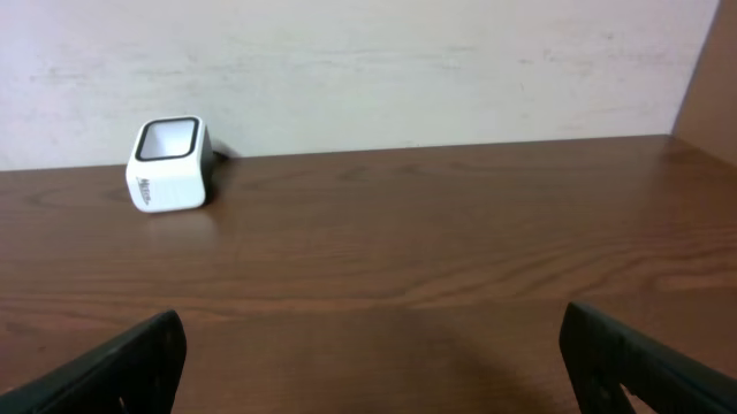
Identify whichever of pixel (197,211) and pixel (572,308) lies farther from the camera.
pixel (197,211)
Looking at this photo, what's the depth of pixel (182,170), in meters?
0.434 m
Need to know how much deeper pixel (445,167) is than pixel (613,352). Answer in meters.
0.447 m
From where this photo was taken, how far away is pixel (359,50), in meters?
0.506 m
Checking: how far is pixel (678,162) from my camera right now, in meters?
0.498 m
